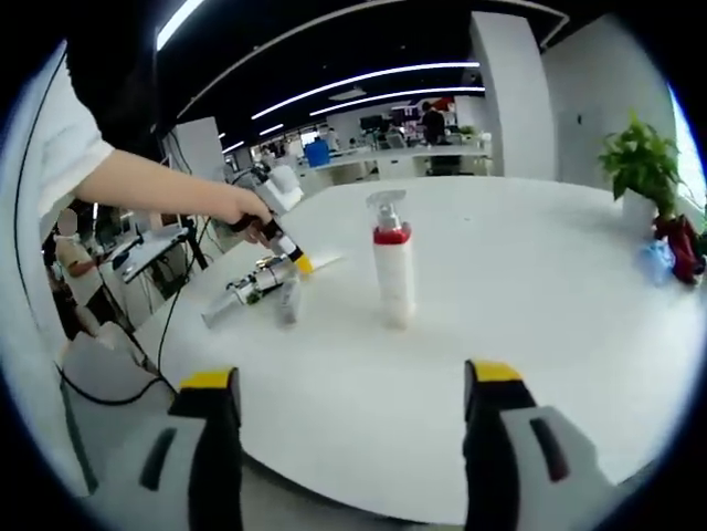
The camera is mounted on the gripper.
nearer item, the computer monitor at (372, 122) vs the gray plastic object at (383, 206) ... The gray plastic object
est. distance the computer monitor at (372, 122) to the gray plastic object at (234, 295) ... 5.39 m
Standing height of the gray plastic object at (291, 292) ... 0.03 m
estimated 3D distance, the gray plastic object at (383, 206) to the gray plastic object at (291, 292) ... 0.21 m
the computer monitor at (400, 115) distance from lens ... 4.07 m
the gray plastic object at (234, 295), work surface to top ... 0.03 m
